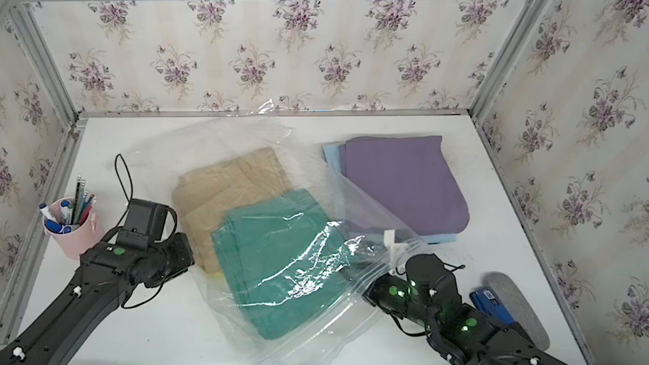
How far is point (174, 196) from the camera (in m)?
1.03
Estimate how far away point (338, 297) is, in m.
0.72
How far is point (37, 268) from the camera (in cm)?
93.1
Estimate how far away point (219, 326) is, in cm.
72.3
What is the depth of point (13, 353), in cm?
43.8
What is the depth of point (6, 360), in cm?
43.2
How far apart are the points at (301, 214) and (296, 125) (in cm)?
48.9
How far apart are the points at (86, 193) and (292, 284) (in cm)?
45.7
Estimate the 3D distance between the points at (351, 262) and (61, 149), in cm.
88.4
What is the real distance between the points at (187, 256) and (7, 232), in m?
0.49
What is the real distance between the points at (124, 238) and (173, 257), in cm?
12.0
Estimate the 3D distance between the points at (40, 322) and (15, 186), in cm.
62.8
